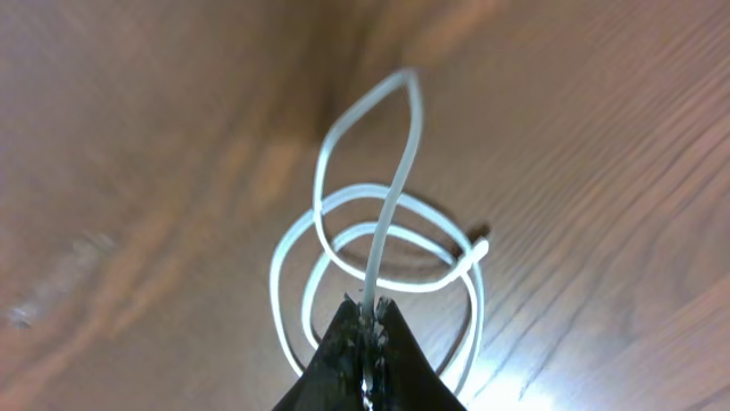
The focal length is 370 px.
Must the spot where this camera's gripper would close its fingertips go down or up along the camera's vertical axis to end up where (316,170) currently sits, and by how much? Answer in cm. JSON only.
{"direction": "up", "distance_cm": 5.3}

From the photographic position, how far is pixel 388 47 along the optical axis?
0.191 metres

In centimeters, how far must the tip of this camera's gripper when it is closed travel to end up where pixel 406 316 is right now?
10.8

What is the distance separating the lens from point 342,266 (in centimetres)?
19.9

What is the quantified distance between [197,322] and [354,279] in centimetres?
9.2

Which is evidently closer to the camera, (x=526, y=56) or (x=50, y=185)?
(x=526, y=56)

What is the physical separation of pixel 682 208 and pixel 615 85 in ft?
0.230

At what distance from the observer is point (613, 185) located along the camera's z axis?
18.5 centimetres

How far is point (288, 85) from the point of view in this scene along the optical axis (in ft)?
0.645

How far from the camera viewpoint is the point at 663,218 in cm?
18.4

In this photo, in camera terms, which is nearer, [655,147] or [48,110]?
[655,147]

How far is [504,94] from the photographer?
188 millimetres

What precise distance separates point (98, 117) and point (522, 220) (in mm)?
239

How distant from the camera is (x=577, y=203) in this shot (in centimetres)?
18.7

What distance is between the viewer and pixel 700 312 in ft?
0.607

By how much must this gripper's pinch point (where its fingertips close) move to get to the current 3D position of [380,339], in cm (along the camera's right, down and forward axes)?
(0.4, -0.8, -2.0)

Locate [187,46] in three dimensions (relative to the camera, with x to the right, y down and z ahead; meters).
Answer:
(-0.095, -0.086, 0.201)

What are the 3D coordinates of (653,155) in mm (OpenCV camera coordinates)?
(146, -24, 183)

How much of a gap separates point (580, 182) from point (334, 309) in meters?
0.144

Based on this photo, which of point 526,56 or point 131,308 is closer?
point 526,56

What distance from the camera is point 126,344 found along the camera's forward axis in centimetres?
21.1

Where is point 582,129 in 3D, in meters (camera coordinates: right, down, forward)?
(0.111, -0.037, 0.185)

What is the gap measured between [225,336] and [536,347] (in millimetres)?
168

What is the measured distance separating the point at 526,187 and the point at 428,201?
0.050 meters

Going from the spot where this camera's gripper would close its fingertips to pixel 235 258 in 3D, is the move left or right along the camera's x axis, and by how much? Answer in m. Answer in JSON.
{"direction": "left", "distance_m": 0.069}
